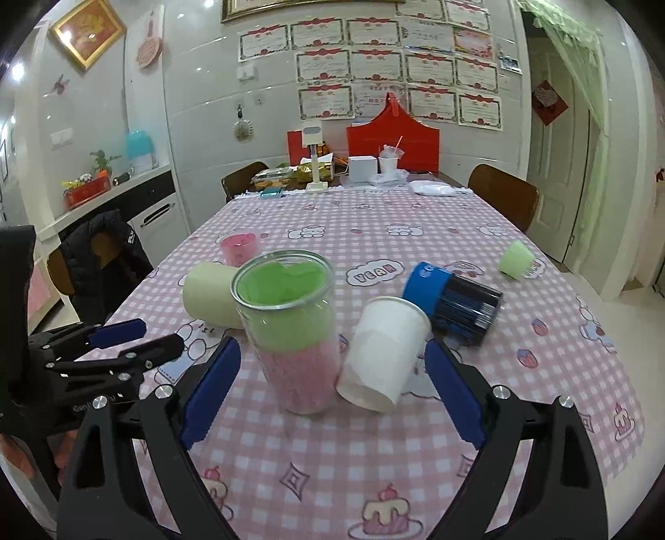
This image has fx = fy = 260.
> Need the closer of the surface at <315, 316> and the surface at <205, 98> to the camera.
The surface at <315, 316> is closer to the camera.
> Need the closer of the surface at <233, 317> and the surface at <449, 169> to the camera.
The surface at <233, 317> is closer to the camera.
> Need the closer of the surface at <289, 176> and the surface at <458, 163> to the camera.
The surface at <289, 176> is closer to the camera.
> Compute the depth of the surface at <229, 134> in camera coordinates. Report lengths in centimetres. No need to be exact.
Estimated at 119 cm.
